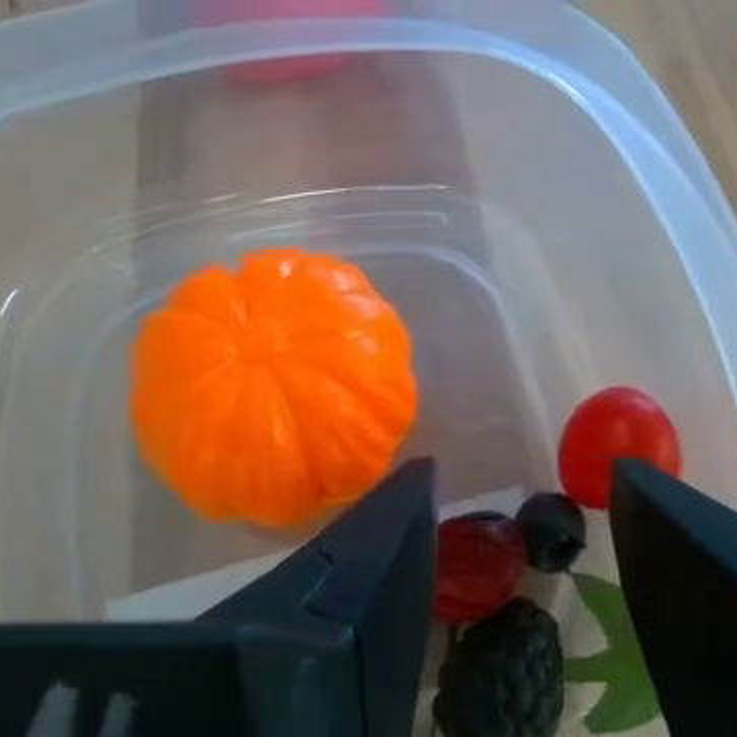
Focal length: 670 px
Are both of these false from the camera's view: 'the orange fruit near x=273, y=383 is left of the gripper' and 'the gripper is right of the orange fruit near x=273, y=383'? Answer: no
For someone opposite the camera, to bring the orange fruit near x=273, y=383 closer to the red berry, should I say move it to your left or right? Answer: left
